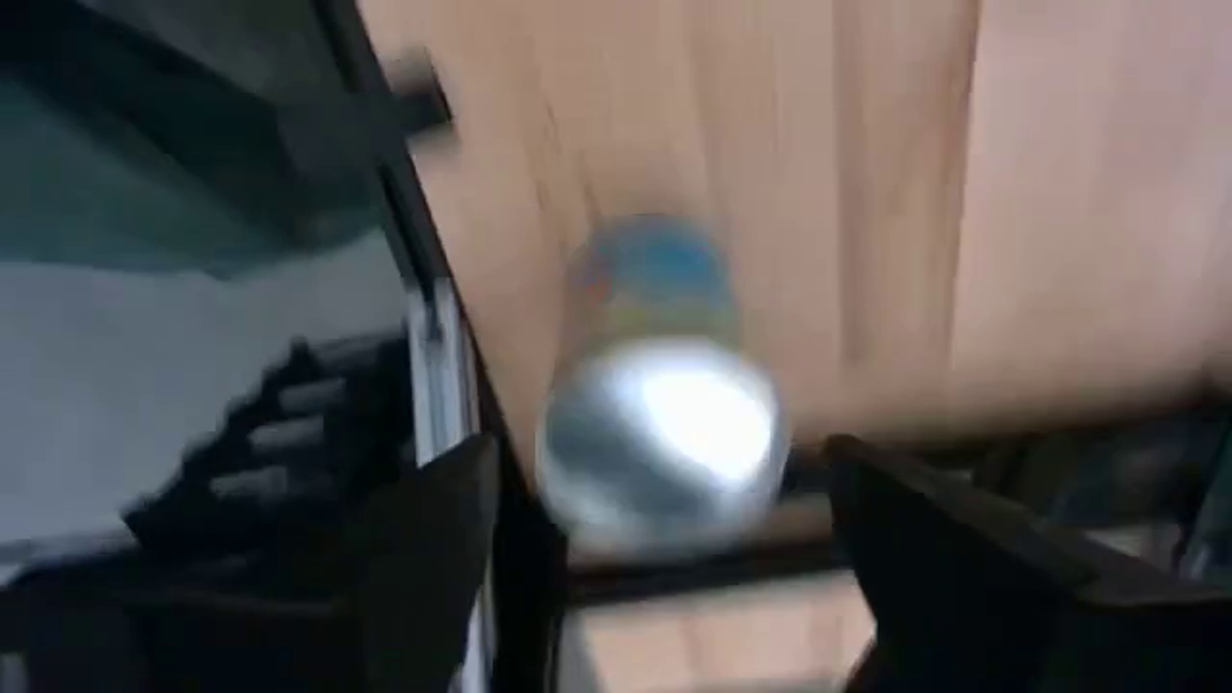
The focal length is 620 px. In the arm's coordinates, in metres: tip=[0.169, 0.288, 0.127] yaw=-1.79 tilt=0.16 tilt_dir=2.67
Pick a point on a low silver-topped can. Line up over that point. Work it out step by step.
Low silver-topped can: at (661, 445)
Where the gripper would land: (663, 331)
Offset right in the image ≈ 0.001 m
Offset up in the image ≈ -0.026 m
Image right, in the arm's axes = (cos(yaw), sin(yaw)) = (cos(-1.79), sin(-1.79)) = (-0.217, -0.976)
Image up, in the arm's axes = (-sin(yaw), cos(yaw)) = (0.976, -0.217)
Move = offset right · image right + offset up · image up = 0.001 · (-0.217, -0.976) + (-0.026) · (0.976, -0.217) = (-0.026, 0.005) m
New position = tip + move = (0.169, 0.288) + (-0.026, 0.005) = (0.143, 0.293) m
Length of the move = √((-0.026)² + 0.005²) = 0.026 m
Already lined up (within 0.02 m)? 0.026 ≥ 0.02, so no
